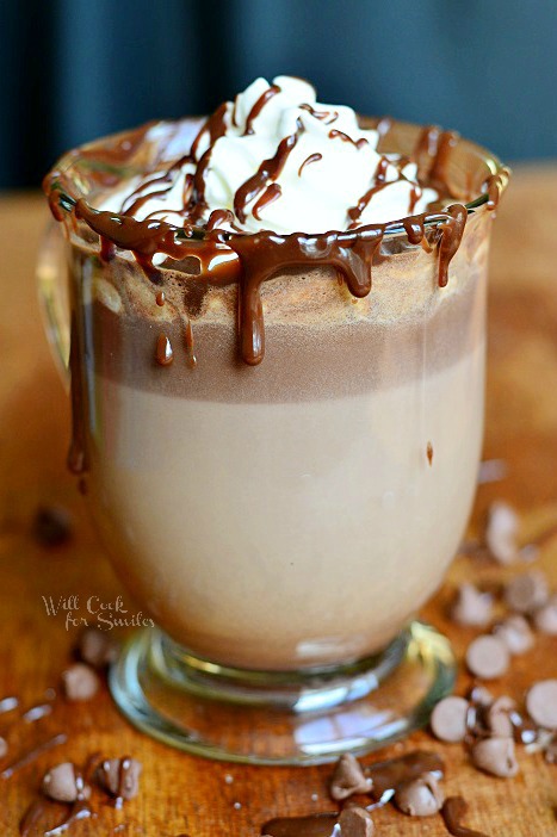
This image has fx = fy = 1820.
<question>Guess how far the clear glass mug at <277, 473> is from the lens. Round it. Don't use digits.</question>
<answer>Thirty-six centimetres</answer>
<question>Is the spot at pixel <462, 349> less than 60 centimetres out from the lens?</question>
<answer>Yes</answer>
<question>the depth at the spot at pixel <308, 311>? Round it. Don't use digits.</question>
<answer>Thirty-five centimetres</answer>
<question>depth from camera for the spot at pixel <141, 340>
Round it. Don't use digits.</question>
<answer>Thirty-six centimetres</answer>
